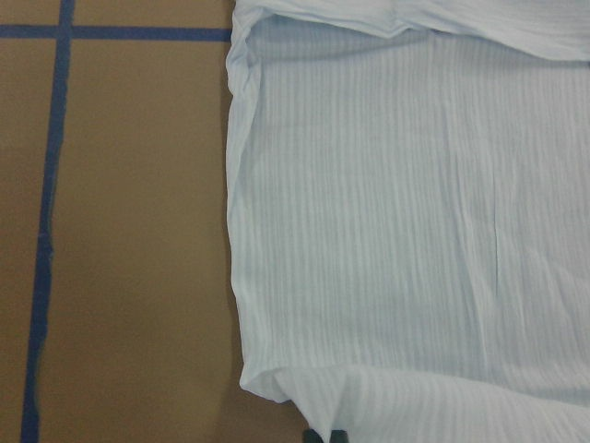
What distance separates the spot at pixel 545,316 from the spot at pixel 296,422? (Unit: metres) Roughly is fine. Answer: ~0.17 metres
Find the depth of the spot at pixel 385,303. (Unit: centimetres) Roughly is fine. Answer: ~26 centimetres
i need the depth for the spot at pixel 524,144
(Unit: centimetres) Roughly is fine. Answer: ~29 centimetres
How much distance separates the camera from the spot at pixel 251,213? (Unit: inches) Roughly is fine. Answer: ~10 inches
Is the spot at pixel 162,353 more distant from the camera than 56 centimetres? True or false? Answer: false
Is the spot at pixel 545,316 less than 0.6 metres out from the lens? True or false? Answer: true
